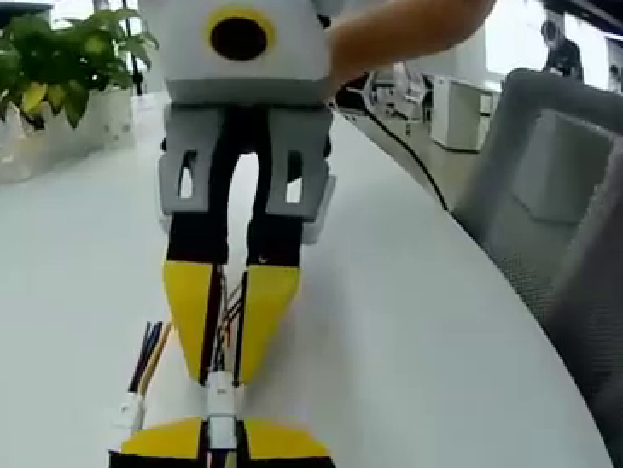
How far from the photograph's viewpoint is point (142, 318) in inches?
8.16

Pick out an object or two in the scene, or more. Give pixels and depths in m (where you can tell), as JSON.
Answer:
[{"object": "spare cable", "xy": [139, 371]}, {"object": "grey mesh chair", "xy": [606, 255]}, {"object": "potted plant", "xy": [64, 58], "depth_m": 0.482}]

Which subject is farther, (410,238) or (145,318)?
(410,238)

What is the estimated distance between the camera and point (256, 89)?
0.523 ft

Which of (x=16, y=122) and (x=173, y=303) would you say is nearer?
(x=173, y=303)

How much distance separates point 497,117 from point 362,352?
0.281 meters

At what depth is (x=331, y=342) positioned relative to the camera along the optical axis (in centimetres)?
20.0

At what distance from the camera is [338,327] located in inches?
8.32

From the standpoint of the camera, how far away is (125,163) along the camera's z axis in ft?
1.686

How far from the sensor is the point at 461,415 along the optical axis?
0.506 feet

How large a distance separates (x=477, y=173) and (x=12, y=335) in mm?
430

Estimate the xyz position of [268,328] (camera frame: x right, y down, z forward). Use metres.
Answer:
(-0.016, 0.036, 0.135)

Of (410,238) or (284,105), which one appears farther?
(410,238)

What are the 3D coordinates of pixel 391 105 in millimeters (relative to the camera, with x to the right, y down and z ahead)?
(1288, -1928, 5159)

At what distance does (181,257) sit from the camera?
0.450 feet

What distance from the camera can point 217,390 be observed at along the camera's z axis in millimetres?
124

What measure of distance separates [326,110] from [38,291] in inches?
9.83

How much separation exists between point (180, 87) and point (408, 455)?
7.89 inches
